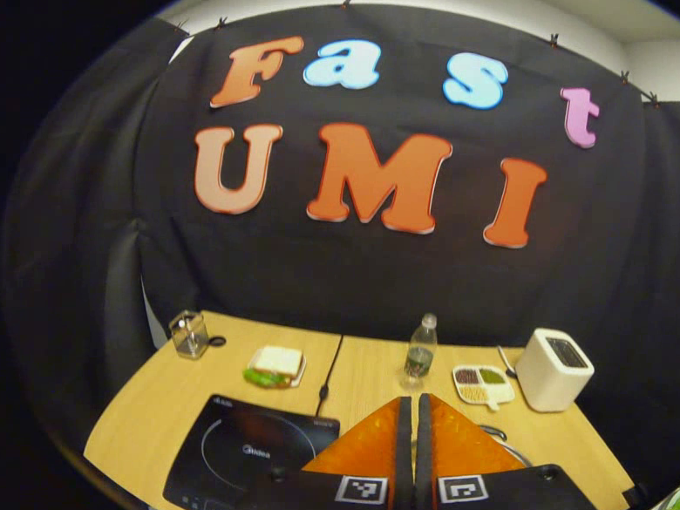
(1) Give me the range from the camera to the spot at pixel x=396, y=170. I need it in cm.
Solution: 63.3 cm
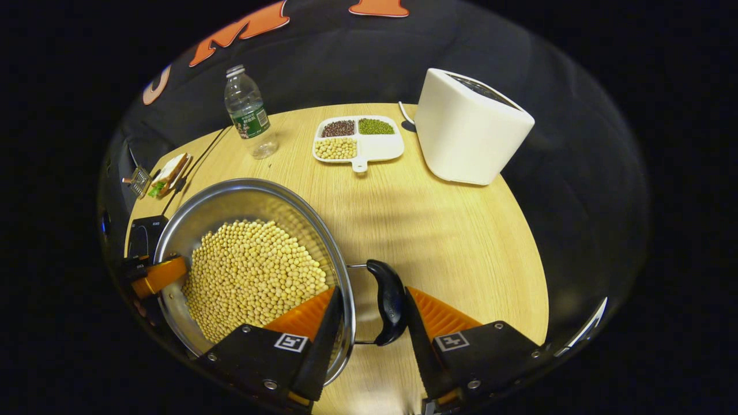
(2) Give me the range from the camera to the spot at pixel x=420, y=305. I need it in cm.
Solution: 11.2 cm
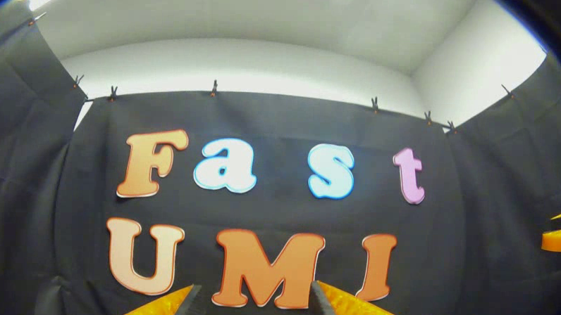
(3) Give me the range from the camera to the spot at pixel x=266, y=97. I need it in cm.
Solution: 67.2 cm
